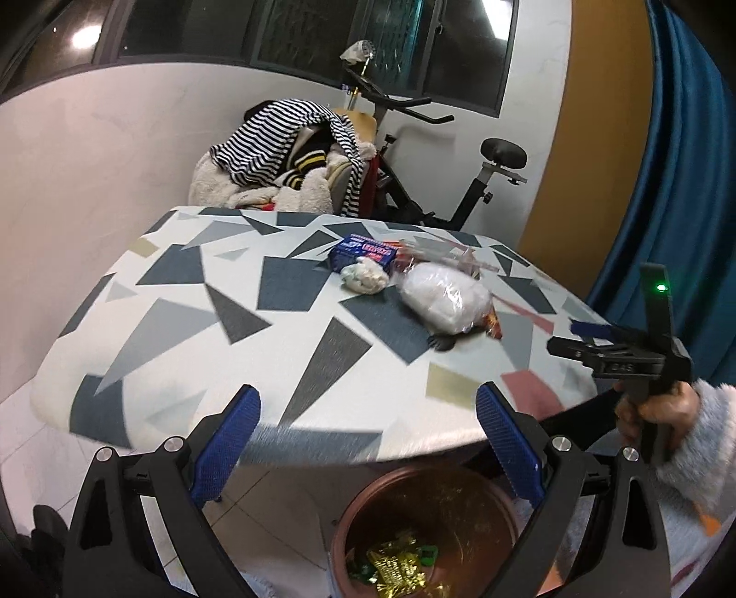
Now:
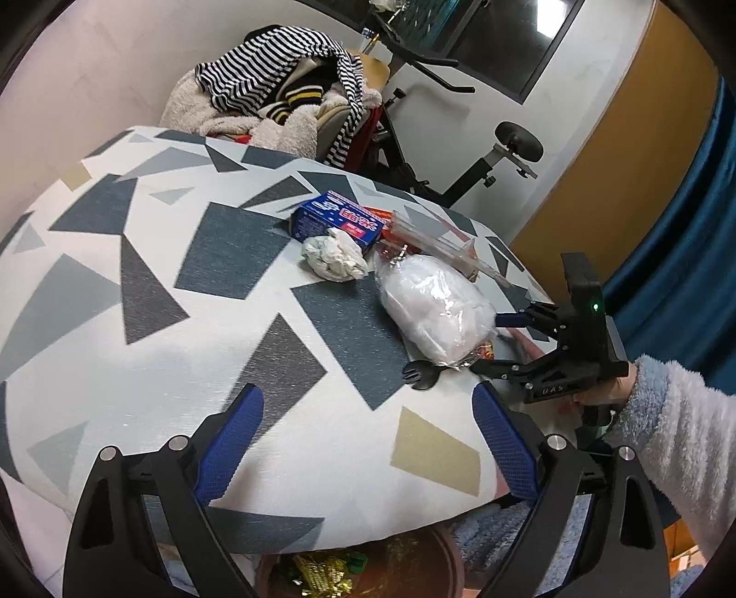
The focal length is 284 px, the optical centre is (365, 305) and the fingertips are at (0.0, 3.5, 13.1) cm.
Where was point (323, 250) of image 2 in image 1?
[355, 272]
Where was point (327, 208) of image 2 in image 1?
[352, 246]
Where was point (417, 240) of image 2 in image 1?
[424, 255]
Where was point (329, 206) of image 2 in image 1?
[353, 244]
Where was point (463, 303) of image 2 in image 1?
[459, 285]
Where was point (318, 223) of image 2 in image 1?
[348, 257]
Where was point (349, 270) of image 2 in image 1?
[376, 281]
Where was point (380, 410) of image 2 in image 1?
[413, 365]
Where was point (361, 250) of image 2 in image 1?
[382, 268]
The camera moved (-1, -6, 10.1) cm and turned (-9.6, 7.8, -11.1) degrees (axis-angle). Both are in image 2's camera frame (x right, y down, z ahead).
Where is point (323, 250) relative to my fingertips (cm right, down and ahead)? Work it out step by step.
Same point in image 1: (355, 272)
Lens distortion: too large to triangulate
Estimated depth ≈ 24.6 cm
Right of the camera = (x − centre x) × depth / focal length = (323 − 365) × 24.6 / 284 = -3.6 cm
Down from the camera = (y − centre y) × depth / focal length = (250 − 305) × 24.6 / 284 = -4.8 cm
From the fingertips = (right, down, depth) − fingertips = (-3.6, -4.8, 24.6) − (0.0, 3.5, 13.1) = (-3.6, -8.3, 11.5) cm
Between the fingers? no
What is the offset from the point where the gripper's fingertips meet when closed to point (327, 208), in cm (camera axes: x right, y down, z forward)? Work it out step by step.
Same point in image 1: (352, 246)
Lens distortion: too large to triangulate
Estimated depth ≈ 29.6 cm
Right of the camera ≈ -4.2 cm
Down from the camera ≈ -10.6 cm
From the fingertips = (right, down, depth) − fingertips = (-4.2, -10.6, 29.6) − (0.0, 3.5, 13.1) = (-4.2, -14.1, 16.5) cm
Between the fingers? no
